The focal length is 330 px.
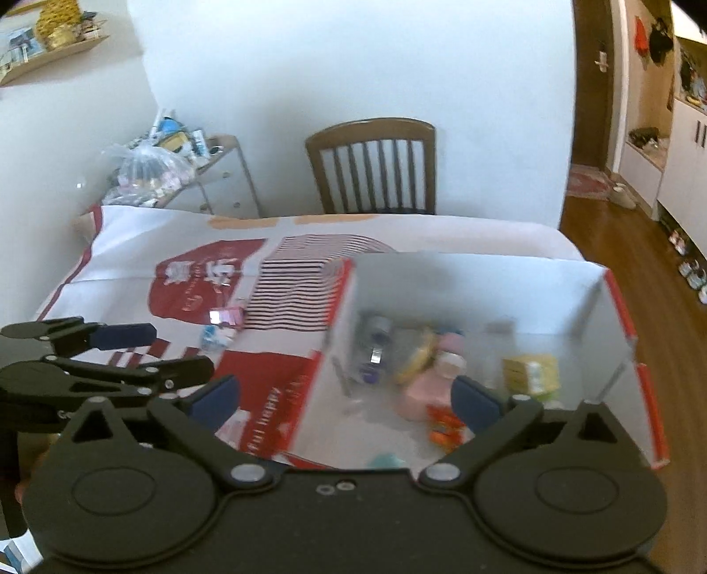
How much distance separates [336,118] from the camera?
1.047 m

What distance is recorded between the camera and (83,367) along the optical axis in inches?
4.98

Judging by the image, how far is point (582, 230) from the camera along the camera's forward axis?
163.6cm

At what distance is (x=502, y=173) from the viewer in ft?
3.459

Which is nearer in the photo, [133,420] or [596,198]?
[133,420]

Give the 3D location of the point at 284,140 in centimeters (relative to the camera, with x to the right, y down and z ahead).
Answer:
(-23.6, -62.1, 114.2)

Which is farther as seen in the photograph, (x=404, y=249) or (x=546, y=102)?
(x=546, y=102)

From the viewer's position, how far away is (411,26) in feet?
2.480

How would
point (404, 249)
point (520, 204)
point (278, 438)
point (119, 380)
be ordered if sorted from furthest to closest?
point (520, 204), point (404, 249), point (278, 438), point (119, 380)

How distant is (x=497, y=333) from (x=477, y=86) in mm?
936

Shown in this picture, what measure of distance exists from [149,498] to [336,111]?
1211 mm

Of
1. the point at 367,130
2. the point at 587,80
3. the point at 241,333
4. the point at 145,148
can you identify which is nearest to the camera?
the point at 241,333

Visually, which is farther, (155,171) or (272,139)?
(272,139)

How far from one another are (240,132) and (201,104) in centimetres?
22.0

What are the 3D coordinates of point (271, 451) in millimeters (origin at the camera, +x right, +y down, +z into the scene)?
(-75, 150, 301)

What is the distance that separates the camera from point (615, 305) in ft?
0.760

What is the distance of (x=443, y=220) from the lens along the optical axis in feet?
1.766

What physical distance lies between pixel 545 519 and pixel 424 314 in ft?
1.074

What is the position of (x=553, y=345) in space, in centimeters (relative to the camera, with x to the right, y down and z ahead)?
(24.0, 5.1, 32.4)

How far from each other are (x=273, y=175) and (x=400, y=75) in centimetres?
64.6

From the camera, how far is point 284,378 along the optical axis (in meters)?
0.365

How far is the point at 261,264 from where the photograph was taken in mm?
510

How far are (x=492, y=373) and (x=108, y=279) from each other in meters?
0.782
